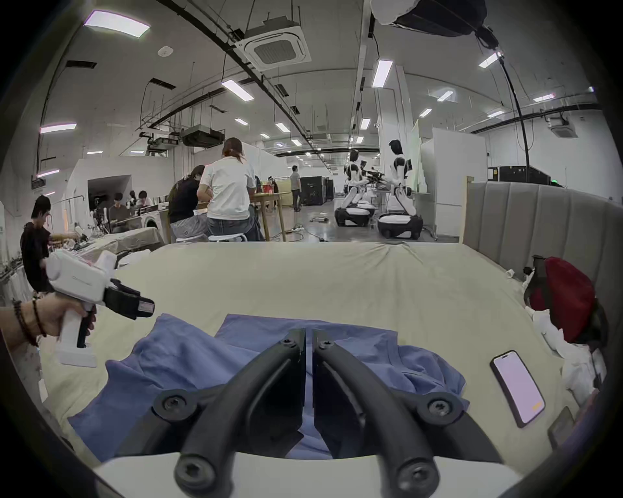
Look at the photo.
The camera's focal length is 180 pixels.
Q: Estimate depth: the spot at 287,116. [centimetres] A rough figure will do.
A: 530 centimetres
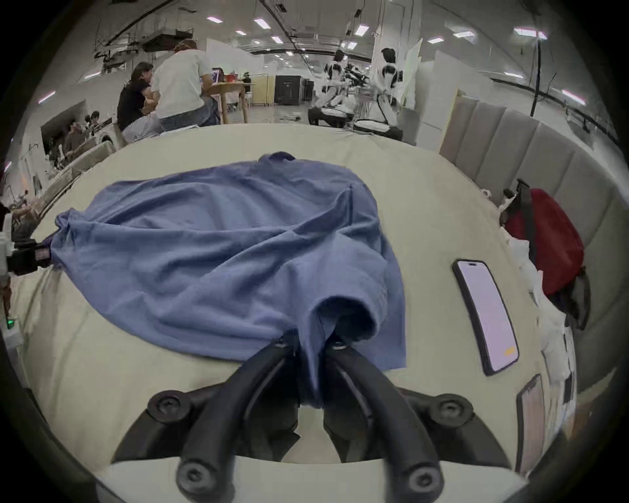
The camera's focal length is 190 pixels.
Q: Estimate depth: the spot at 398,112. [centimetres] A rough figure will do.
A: 220 centimetres
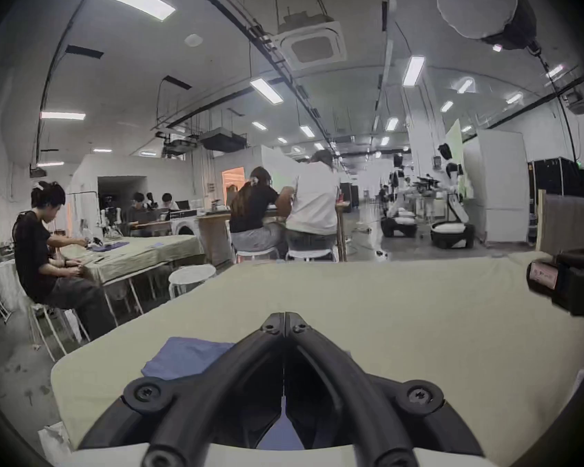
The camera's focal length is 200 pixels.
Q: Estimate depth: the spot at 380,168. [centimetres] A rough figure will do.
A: 655 centimetres
